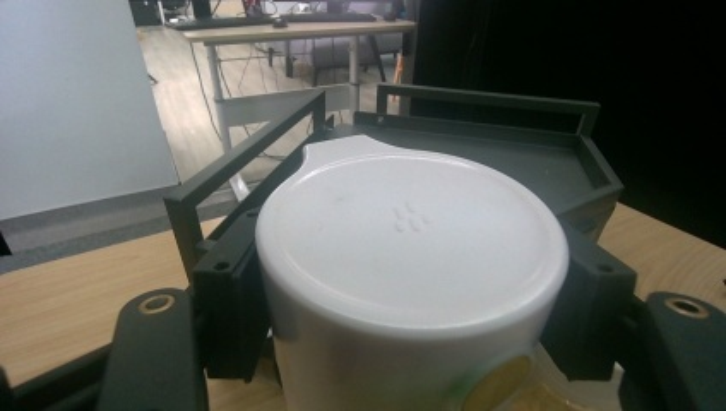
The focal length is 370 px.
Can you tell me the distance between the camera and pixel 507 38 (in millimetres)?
1287

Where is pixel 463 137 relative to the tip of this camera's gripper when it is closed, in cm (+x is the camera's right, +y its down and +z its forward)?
(10.4, -8.5, 30.7)

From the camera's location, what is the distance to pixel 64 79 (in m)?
1.414

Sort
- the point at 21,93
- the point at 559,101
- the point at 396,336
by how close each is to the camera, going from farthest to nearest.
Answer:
1. the point at 21,93
2. the point at 559,101
3. the point at 396,336

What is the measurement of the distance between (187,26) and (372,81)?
7.507ft

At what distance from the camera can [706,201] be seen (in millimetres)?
888

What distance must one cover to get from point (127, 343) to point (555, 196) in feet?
1.066

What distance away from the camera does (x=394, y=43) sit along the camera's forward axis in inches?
137.96

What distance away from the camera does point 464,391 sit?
63 mm

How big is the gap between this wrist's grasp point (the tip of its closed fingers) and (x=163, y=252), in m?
0.388

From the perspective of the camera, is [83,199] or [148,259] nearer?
[148,259]

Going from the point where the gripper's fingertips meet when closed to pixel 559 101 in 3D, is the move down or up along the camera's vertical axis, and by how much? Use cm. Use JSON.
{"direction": "up", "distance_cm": 12.0}

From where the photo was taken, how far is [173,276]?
0.378 m

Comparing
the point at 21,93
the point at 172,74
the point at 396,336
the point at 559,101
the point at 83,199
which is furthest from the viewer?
the point at 172,74

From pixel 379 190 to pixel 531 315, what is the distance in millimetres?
41

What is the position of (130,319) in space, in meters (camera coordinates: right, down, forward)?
(-0.039, 0.019, 0.063)

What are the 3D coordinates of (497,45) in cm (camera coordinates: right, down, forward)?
(48.2, -57.6, 132.5)

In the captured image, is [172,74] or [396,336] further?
[172,74]

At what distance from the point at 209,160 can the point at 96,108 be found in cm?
68.7

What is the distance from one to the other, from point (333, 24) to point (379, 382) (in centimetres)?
181.2

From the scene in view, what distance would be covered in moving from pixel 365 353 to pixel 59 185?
1.957 meters

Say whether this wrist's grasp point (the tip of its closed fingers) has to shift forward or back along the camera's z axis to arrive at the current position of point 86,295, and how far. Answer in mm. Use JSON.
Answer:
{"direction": "forward", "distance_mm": 246}

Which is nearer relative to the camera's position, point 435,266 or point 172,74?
point 435,266

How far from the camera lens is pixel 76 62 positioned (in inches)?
55.72

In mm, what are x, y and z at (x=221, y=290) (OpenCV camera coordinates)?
(-27, 16, 70)

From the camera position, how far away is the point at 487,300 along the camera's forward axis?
0.061 meters

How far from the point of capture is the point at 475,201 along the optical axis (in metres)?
0.083
